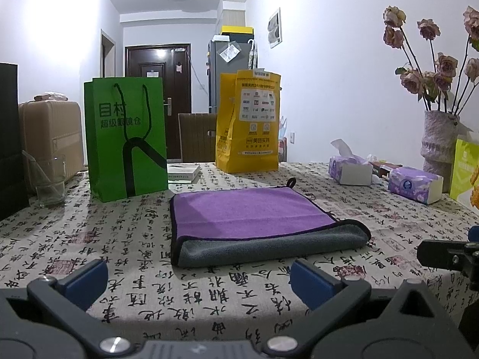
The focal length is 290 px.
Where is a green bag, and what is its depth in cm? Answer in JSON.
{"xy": [123, 110], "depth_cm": 58.3}
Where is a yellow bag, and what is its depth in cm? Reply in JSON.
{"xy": [249, 110], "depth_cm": 78.4}
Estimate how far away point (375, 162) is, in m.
0.863
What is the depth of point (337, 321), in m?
0.067
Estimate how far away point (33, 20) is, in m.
2.438
